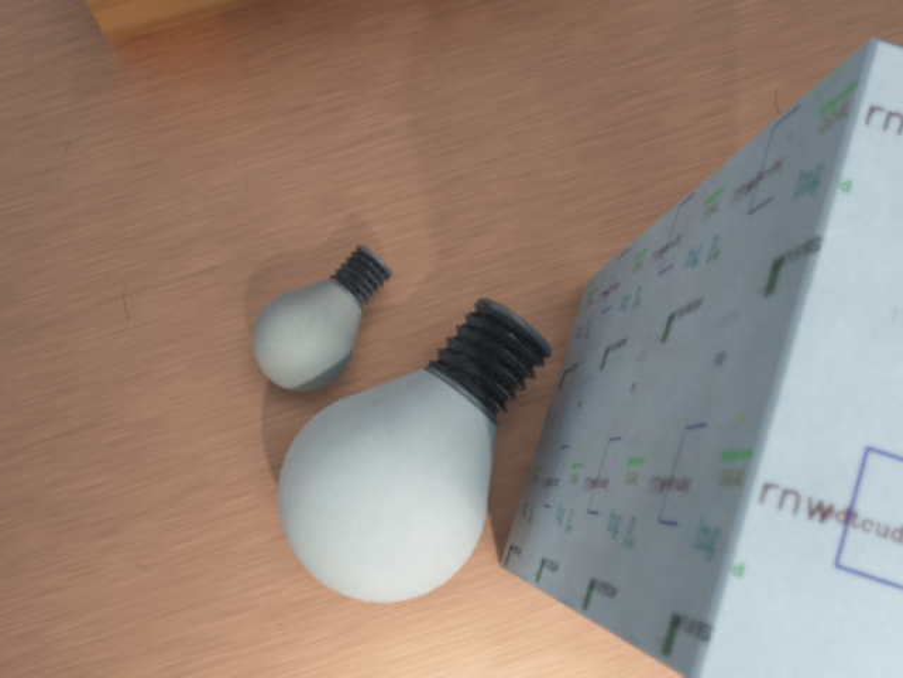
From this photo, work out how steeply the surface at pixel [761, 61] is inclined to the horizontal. 0 degrees
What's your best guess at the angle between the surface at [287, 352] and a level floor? 26 degrees
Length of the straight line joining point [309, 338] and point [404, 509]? 2.3 inches
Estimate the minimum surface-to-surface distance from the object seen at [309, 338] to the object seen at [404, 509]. 0.3 inches
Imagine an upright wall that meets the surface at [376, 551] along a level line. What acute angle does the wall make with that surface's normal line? 28 degrees
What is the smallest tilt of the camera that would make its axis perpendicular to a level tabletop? 9 degrees
